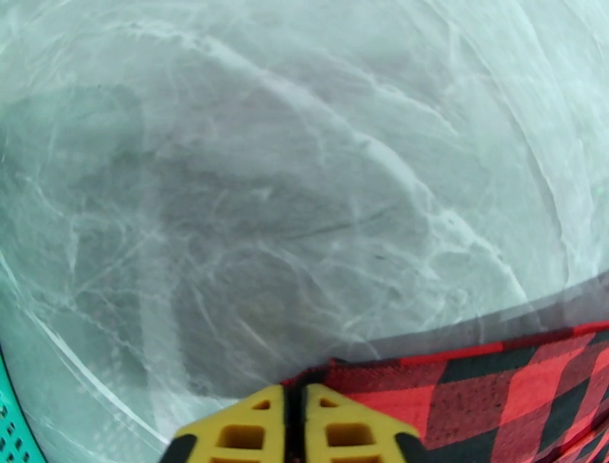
At what distance from the camera does the spot at [280, 378] appear, in m? Just the number.
0.094
How much is the distance from the spot at [453, 352] to the spot at [188, 381], in m? Just the number.
0.090
Along the viewing direction, how far away is the spot at [111, 157], in m? Just the number.
0.083
How far off is the spot at [280, 378] from the spot at [149, 446], in m? Just the number.
0.069
Compute the norm of the vector from the spot at [156, 124] to the spot at [111, 157]. Answer in m. Just the number.
0.018
From this vantage point, how far off is the spot at [149, 446], in m? Just the number.
0.098
